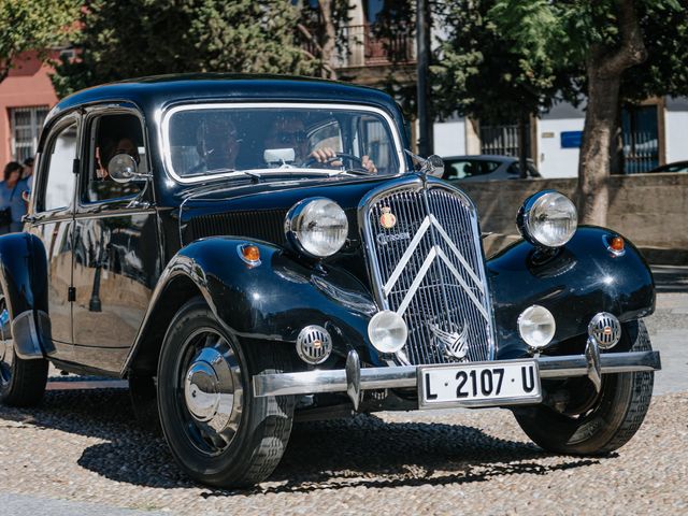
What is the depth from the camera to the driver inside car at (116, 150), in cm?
700.4
